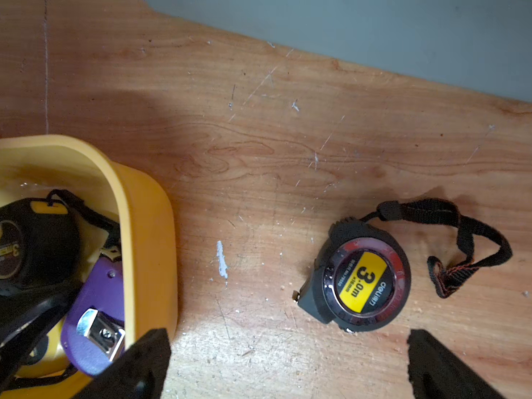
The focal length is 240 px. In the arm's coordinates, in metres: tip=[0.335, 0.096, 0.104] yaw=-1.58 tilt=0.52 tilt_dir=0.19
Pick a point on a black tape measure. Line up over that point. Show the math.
Black tape measure: at (355, 290)
Spot straight below the gripper: (303, 298)
Error right in the image ≈ 0.032 m
Error up in the image ≈ 0.006 m
Image right, in the arm's axes = (cos(yaw), sin(yaw)) = (cos(-1.58), sin(-1.58)) = (-0.009, -1.000)
Image up, in the arm's axes = (-sin(yaw), cos(yaw)) = (1.000, -0.009)
Move = error right × image right + error up × image up = 0.032 × (-0.009, -1.000) + 0.006 × (1.000, -0.009) = (0.006, -0.032) m
Target = tip + move = (0.335, 0.096) + (0.006, -0.032) = (0.341, 0.064) m
Distance to move = √(0.006² + (-0.032)²) = 0.033 m
Lined up before the move (within 0.02 m)? 0.033 ≥ 0.02, so no
